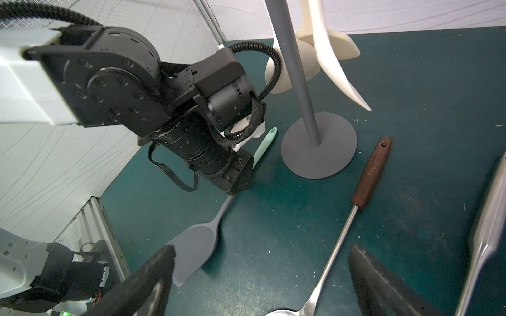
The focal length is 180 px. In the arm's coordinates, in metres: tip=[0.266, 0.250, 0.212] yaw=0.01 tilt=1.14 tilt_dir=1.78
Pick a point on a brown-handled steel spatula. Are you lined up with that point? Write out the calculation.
Brown-handled steel spatula: at (376, 161)
Where the gripper would land if lowered vertically: (317, 279)
Offset right in the picture ≈ 0.117 m
Offset up in the picture ≈ 0.137 m
Picture right, in the arm's axes = (cos(yaw), sin(yaw)) = (cos(0.01), sin(0.01)) = (1.000, 0.010)
Picture up, in the arm's axes = (-sin(yaw), cos(yaw)) = (-0.010, 1.000)
Move = offset right × picture right + offset up × picture up = 0.117 × (1.000, 0.010) + 0.137 × (-0.010, 1.000) = (0.116, 0.138) m
Goal = tip + move = (0.266, 0.250) + (0.116, 0.138) = (0.382, 0.388) m
Length of the move = √(0.116² + 0.138²) = 0.180 m
Lined up (within 0.02 m)? 0.180 ≥ 0.02, so no
